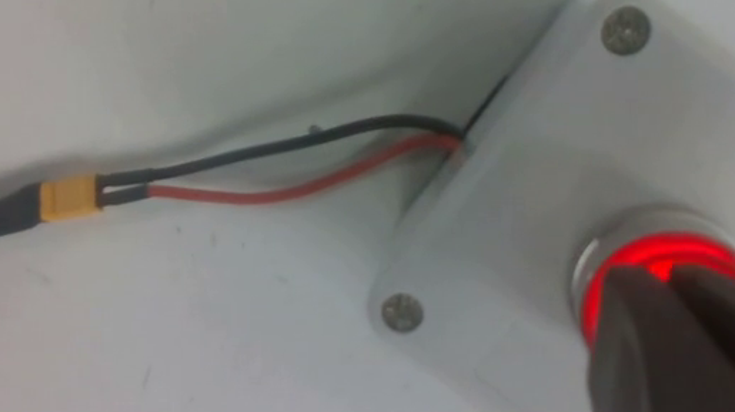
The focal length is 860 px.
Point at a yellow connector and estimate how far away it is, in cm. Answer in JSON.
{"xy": [70, 200], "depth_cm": 22.8}
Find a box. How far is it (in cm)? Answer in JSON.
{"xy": [513, 188], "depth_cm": 14.5}
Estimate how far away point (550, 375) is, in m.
0.15
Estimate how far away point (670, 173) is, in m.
0.14
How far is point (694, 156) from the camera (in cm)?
13.8
